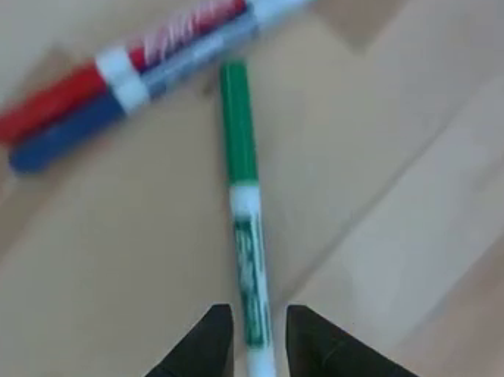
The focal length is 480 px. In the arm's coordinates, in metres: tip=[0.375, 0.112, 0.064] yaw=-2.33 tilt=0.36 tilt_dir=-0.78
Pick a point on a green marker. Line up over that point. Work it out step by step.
Green marker: at (235, 94)
Spot straight below the gripper: (241, 289)
Gap right in the picture ~ -0.002 m
Gap up in the picture ~ 0.072 m
Picture right, in the arm's axes = (cos(yaw), sin(yaw)) = (cos(-2.33), sin(-2.33)) = (-0.688, -0.725)
Picture up, in the arm's axes = (-sin(yaw), cos(yaw)) = (0.725, -0.688)
Move = gap right * picture right + gap up * picture up = -0.002 * (-0.688, -0.725) + 0.072 * (0.725, -0.688) = (0.054, -0.048) m
New position = tip + move = (0.375, 0.112) + (0.054, -0.048) = (0.429, 0.064) m
Distance to move = sqrt(0.054**2 + (-0.048)**2) = 0.072 m
Lined up already (within 0.02 m)? 0.072 >= 0.02, so no
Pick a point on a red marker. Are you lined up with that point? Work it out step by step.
Red marker: at (121, 62)
Spot straight below the gripper: (241, 289)
Gap right in the picture ~ -0.043 m
Gap up in the picture ~ 0.083 m
Picture right, in the arm's axes = (cos(yaw), sin(yaw)) = (cos(-2.33), sin(-2.33)) = (-0.688, -0.725)
Picture up, in the arm's axes = (-sin(yaw), cos(yaw)) = (0.725, -0.688)
Move = gap right * picture right + gap up * picture up = -0.043 * (-0.688, -0.725) + 0.083 * (0.725, -0.688) = (0.090, -0.026) m
New position = tip + move = (0.375, 0.112) + (0.090, -0.026) = (0.465, 0.086) m
Distance to move = sqrt(0.090**2 + (-0.026)**2) = 0.094 m
Lined up (within 0.02 m)? 0.094 >= 0.02, so no
